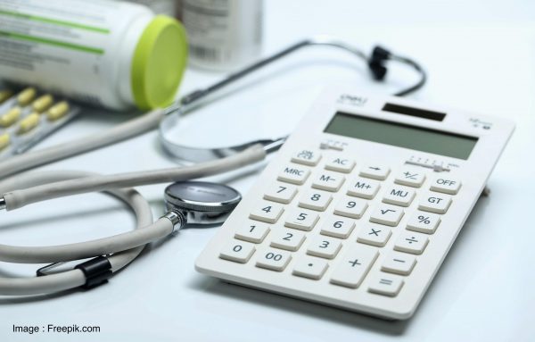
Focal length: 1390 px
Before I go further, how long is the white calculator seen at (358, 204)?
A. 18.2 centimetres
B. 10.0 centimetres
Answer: A.
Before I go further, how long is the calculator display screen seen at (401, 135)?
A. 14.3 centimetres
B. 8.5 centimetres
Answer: B.
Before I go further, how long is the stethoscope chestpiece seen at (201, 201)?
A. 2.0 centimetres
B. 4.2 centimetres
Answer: B.
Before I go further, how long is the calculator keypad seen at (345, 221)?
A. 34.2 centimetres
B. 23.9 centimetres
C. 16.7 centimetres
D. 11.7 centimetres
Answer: D.
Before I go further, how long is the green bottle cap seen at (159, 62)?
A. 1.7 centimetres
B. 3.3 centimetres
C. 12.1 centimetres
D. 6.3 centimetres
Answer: D.
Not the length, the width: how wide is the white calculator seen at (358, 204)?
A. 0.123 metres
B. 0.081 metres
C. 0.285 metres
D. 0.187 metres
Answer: A.
